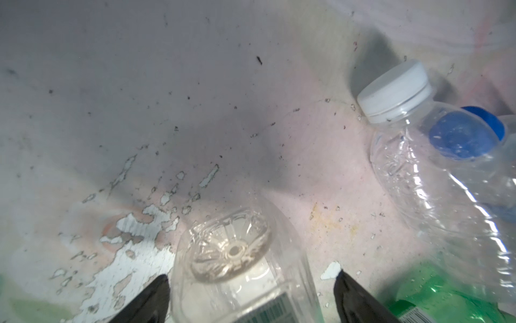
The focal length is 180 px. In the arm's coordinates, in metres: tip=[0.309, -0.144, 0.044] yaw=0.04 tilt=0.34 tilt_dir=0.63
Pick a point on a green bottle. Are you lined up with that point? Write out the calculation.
Green bottle: at (429, 302)
Where the gripper would land: (235, 240)
Error right in the picture ≈ 0.198 m
Error up in the picture ≈ -0.094 m
Picture right, in the arm's axes = (cos(yaw), sin(yaw)) = (cos(0.04), sin(0.04)) = (0.999, 0.040)
Picture up, in the arm's axes = (-sin(yaw), cos(yaw)) = (-0.040, 0.999)
Move = error right × picture right + error up × picture up = 0.198 × (0.999, 0.040) + (-0.094) × (-0.040, 0.999) = (0.202, -0.086) m
Target = tip + move = (0.309, -0.144) + (0.202, -0.086) = (0.511, -0.230) m
Distance to move = √(0.202² + (-0.086)²) = 0.220 m
Lined up (within 0.02 m)? 0.220 ≥ 0.02, so no
